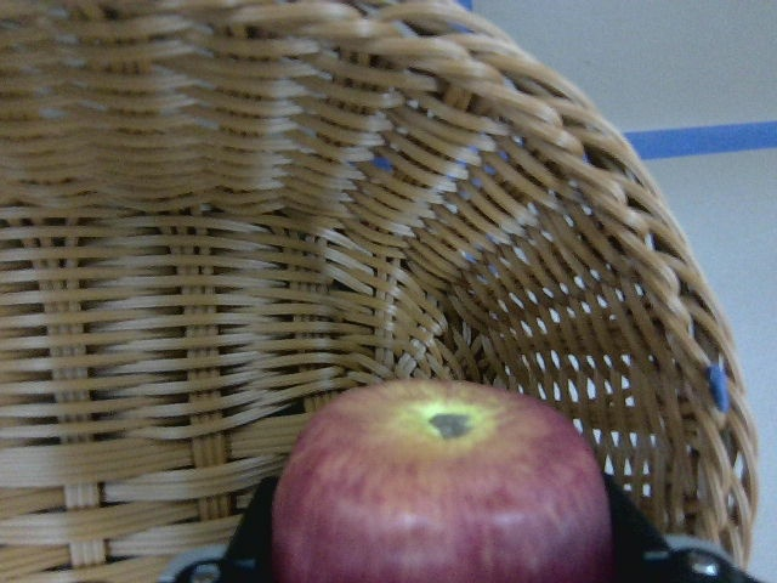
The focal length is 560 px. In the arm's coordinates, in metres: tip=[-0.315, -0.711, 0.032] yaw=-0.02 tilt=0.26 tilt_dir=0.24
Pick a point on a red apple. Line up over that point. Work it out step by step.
Red apple: pixel (444, 485)
Going straight down, the gripper lands at: (414, 472)
Error right in the picture ≈ -0.011 m, ignoring height (the point only appears right of the landing spot because of the viewpoint)
Error up in the picture ≈ 0.020 m, ignoring height (the point only appears below the landing spot because of the viewpoint)
Picture right, in the arm's axes = (cos(yaw), sin(yaw)) = (cos(-0.02), sin(-0.02)) = (1.000, -0.020)
Picture up, in the arm's axes = (-sin(yaw), cos(yaw)) = (0.020, 1.000)
Move = error right × picture right + error up × picture up = -0.011 × (1.000, -0.020) + 0.020 × (0.020, 1.000) = (-0.011, 0.020) m
Goal = tip + move = (-0.315, -0.711) + (-0.011, 0.020) = (-0.326, -0.691) m
Length of the move = √((-0.011)² + 0.020²) = 0.023 m
Already lined up (within 0.02 m)? 0.023 ≥ 0.02, so no
